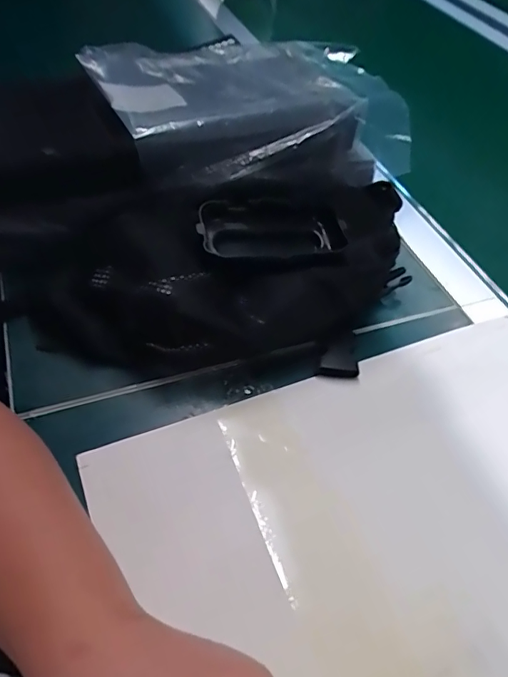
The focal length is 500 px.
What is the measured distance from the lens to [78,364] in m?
0.354

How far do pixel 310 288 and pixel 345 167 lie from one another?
0.510 ft

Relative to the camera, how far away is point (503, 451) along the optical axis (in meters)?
0.321

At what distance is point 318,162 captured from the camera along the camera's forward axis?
1.443 feet

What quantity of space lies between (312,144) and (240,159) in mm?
63

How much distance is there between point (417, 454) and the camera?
1.058 ft

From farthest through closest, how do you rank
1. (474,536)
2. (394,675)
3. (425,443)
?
(425,443) > (474,536) > (394,675)

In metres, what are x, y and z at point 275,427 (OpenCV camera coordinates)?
(0.014, 0.059, 0.332)

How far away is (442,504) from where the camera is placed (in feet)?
1.003

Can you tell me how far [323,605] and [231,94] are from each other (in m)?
0.464

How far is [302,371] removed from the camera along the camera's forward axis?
359mm

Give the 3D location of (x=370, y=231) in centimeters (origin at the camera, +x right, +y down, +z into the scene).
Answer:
(9.2, -8.5, 39.7)

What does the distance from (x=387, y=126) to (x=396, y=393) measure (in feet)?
0.805

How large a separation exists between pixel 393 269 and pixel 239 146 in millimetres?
162

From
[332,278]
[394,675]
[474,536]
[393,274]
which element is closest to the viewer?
[394,675]

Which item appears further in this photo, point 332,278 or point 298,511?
point 332,278

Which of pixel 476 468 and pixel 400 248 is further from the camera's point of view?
pixel 400 248

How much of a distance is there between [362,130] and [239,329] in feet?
0.724

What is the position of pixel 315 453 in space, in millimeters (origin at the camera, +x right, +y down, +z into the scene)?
(39, 74, 323)

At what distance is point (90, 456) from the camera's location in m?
0.307

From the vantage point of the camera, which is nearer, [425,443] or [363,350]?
[425,443]

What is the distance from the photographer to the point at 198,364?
0.353m

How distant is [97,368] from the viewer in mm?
352
